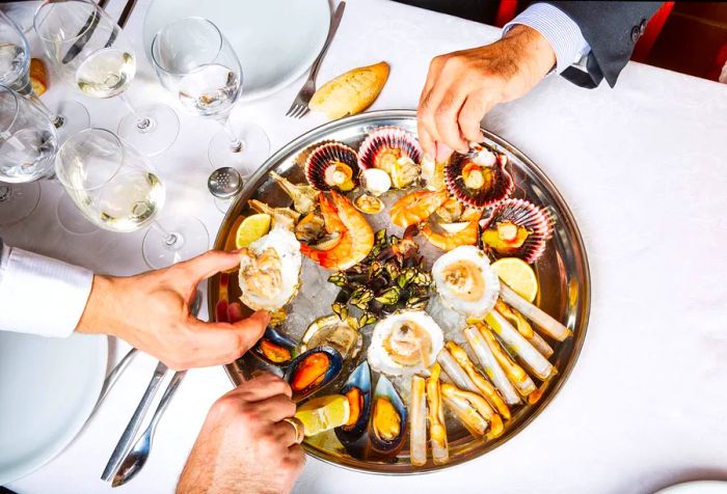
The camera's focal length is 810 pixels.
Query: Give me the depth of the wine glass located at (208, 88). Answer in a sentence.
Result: Along the camera's viewing axis, the wine glass located at (208, 88) is 82.8 centimeters out.
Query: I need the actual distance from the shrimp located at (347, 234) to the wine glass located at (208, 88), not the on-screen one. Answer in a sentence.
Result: A string stretched from the shrimp located at (347, 234) to the wine glass located at (208, 88) would measure 20.7 centimeters.
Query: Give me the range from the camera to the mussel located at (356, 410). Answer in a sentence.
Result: From the look of it, the mussel located at (356, 410) is 79.4 centimeters from the camera.
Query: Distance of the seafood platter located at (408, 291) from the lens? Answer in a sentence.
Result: Seen from the camera, the seafood platter located at (408, 291) lies at a depth of 82.9 centimeters.
